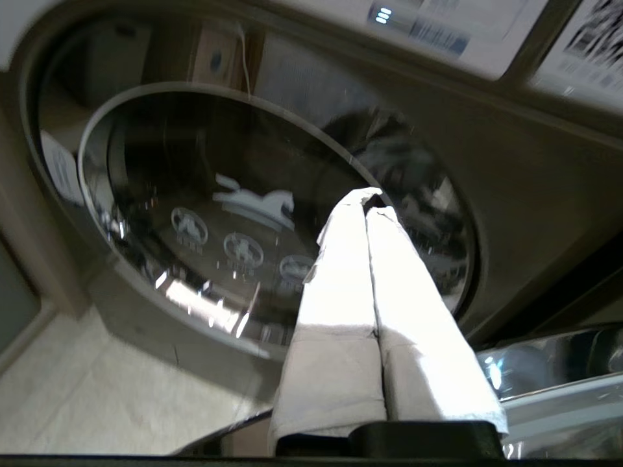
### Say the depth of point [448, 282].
468 mm.

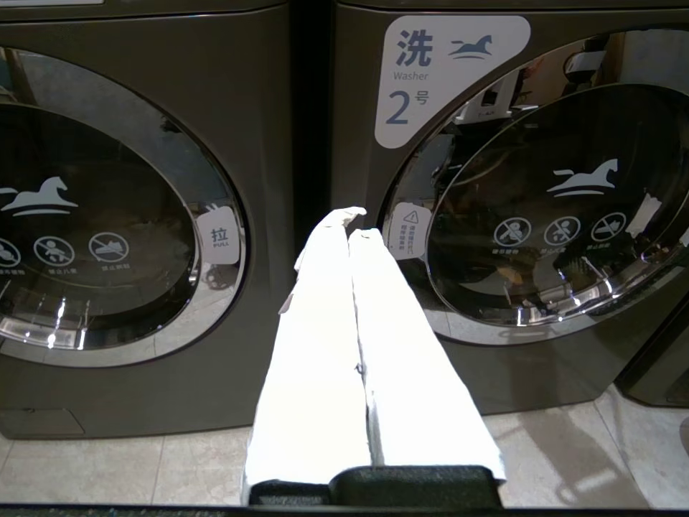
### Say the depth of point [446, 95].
548 mm.

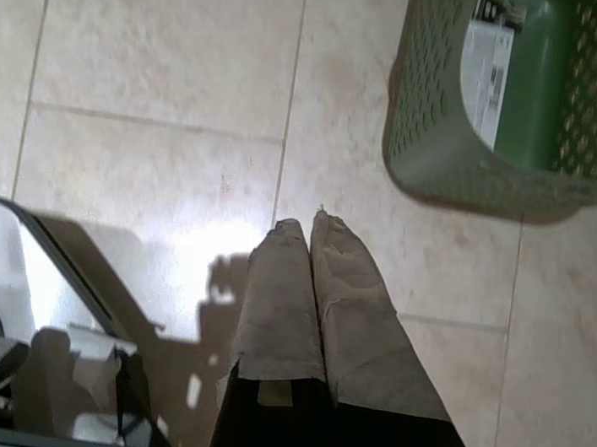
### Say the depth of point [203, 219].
707 mm.

